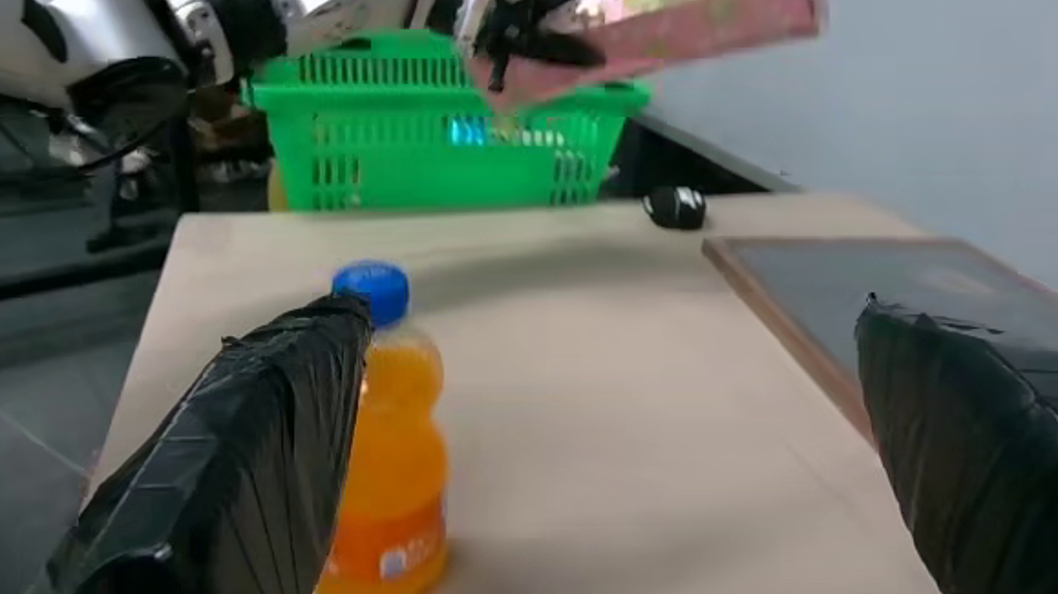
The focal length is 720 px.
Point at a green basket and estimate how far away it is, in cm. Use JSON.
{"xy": [382, 125], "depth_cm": 62.8}
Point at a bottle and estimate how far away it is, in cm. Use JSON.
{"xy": [390, 551], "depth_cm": 26.6}
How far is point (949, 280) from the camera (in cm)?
57.8
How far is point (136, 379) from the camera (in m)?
0.420
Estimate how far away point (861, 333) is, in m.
0.098
